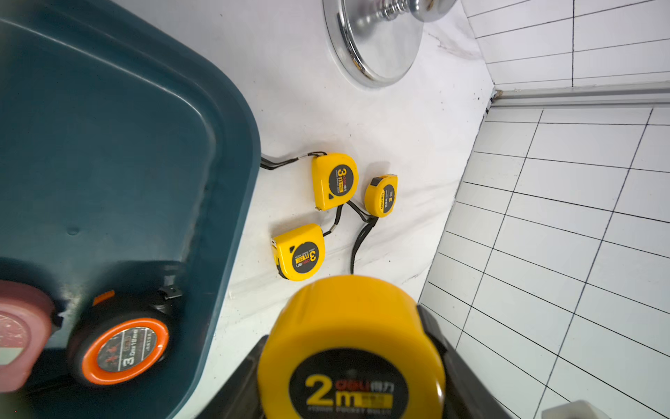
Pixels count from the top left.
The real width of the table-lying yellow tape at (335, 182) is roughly 5.7cm.
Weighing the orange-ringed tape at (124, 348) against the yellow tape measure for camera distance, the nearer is the yellow tape measure.
